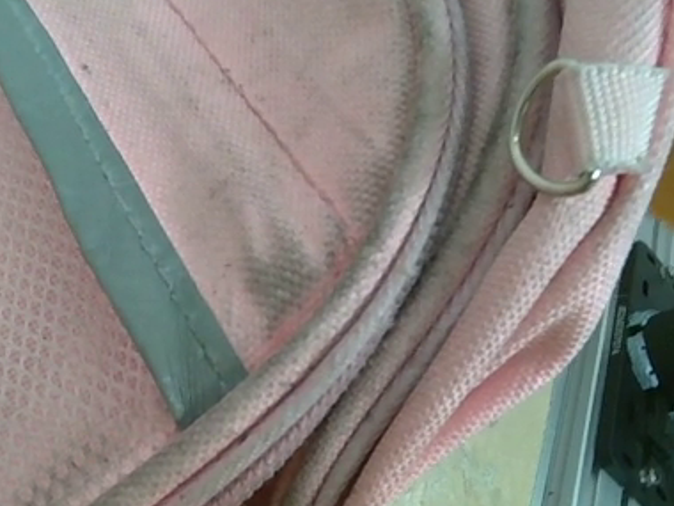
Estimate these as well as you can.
Work out how far the point at (x=48, y=123) is from the camera's viewpoint.
approximately 4.1 inches

Could you estimate how far the point at (x=78, y=402) is from the camera?
approximately 3.4 inches

How far away does the point at (x=527, y=455) sit from the point where this was shot?
approximately 14.5 inches

i need the depth for the point at (x=105, y=251)
approximately 3.7 inches

How far is the point at (x=128, y=160) from me, looking through this camera?
approximately 4.0 inches

Camera-to-point at (x=82, y=16) range?
approximately 4.5 inches

i need the depth for the point at (x=34, y=396)
approximately 3.4 inches

